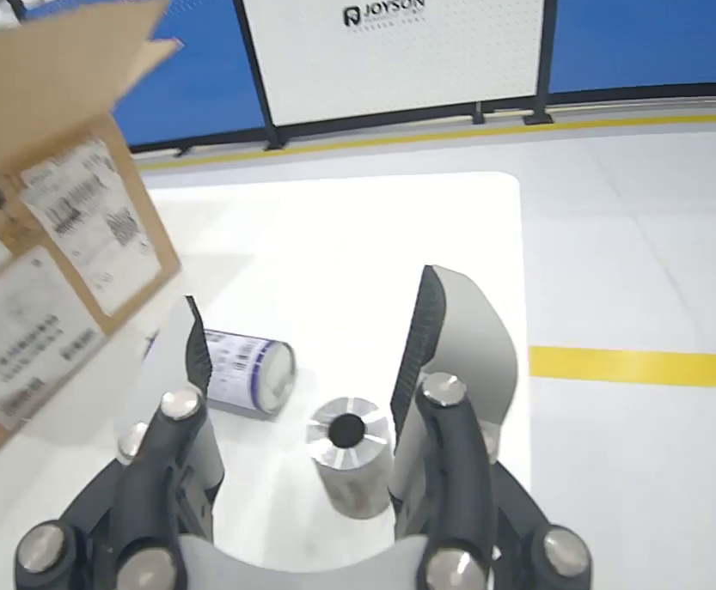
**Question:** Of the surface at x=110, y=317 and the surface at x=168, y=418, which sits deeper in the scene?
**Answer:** surface at x=110, y=317

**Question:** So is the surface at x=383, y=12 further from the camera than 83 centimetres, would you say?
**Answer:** yes

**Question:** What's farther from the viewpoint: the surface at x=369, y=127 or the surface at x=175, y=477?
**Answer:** surface at x=369, y=127

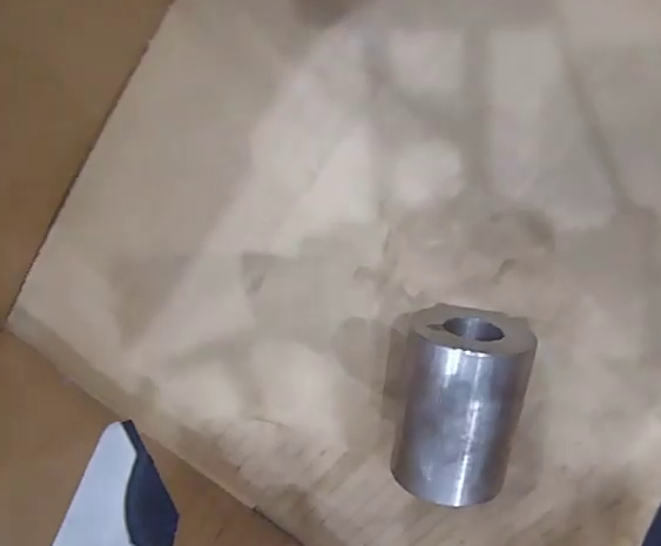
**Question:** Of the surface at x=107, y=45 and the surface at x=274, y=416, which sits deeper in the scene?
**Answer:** surface at x=274, y=416

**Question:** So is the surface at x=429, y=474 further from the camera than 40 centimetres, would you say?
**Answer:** no

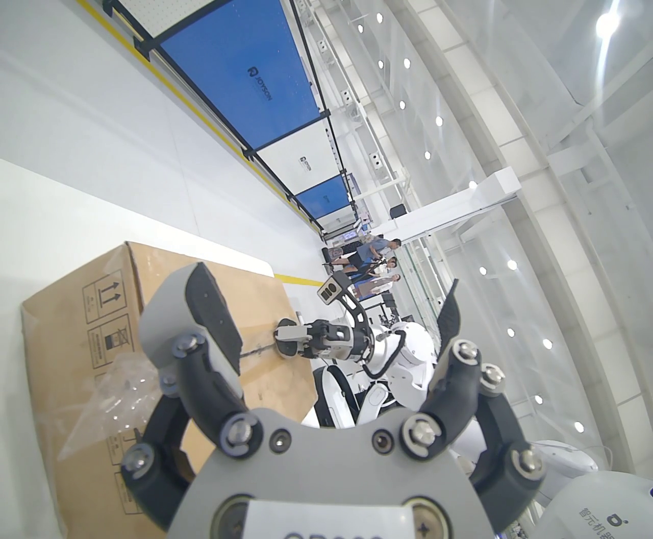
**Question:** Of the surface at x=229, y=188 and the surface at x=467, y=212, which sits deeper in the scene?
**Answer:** surface at x=467, y=212

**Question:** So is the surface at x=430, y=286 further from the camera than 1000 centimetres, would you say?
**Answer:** no

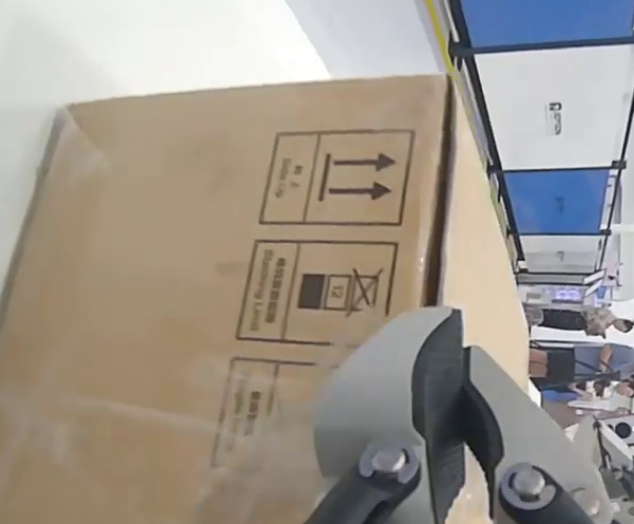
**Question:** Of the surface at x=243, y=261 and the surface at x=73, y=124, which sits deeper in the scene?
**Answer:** surface at x=73, y=124

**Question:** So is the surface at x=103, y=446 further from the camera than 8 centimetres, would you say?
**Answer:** yes

